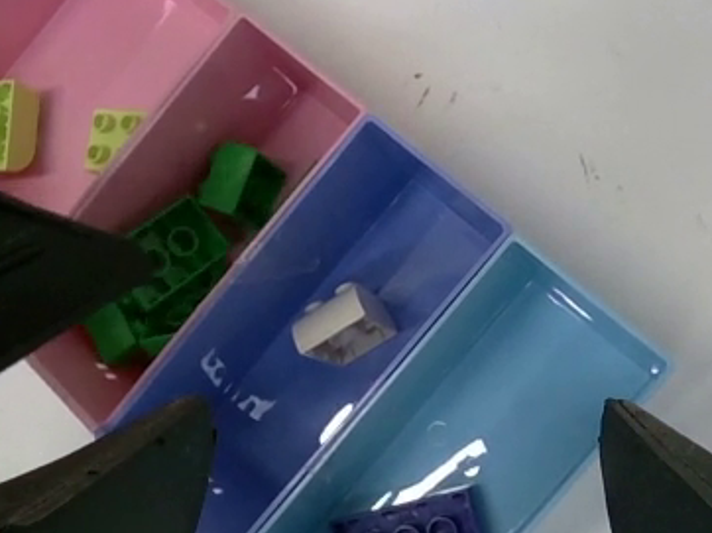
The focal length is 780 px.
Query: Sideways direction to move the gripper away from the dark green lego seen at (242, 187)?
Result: right
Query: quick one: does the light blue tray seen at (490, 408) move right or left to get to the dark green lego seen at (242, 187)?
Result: left
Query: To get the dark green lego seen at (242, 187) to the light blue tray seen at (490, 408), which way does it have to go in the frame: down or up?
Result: down
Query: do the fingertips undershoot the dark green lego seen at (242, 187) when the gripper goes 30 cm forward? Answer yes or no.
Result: no
